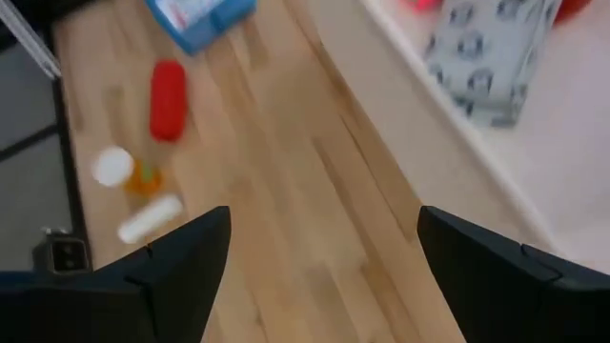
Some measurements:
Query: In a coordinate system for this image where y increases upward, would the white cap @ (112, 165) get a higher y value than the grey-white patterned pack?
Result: no
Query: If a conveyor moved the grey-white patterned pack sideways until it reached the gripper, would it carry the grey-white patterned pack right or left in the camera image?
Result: left
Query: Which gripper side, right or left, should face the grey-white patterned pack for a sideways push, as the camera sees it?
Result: right
